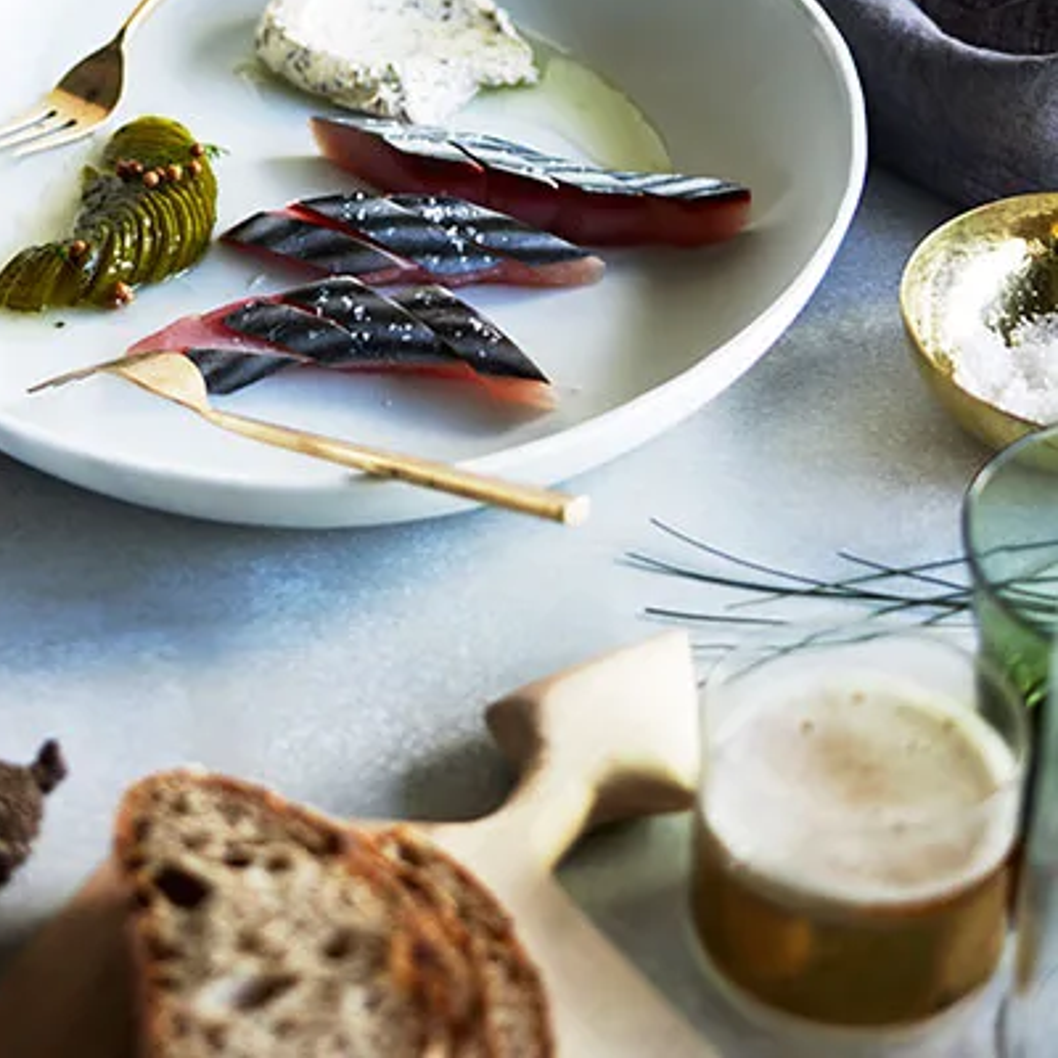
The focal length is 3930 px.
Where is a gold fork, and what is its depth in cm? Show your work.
Position in the image: (313, 443)
Opposite edges: (43, 379), (588, 517)
Size in pixels = √((588 − 43)² + (517 − 379)²) = 562 px
Physical size ≈ 14.3 cm
Distance = focal length × physical size / size in pixels = 3930 × 14.3 / 562 = 100.0 cm
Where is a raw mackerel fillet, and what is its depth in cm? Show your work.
Position in the image: (535, 186)
Opposite edges: (318, 138), (741, 223)
Size in pixels = √((741 − 318)² + (223 − 138)²) = 431 px
Physical size ≈ 12.4 cm
Distance = focal length × physical size / size in pixels = 3930 × 12.4 / 431 = 113.1 cm
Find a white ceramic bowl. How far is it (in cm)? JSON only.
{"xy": [194, 67], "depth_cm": 122.1}
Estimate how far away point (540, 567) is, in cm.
102.1
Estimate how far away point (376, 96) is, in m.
1.180
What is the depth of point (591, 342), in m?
1.097
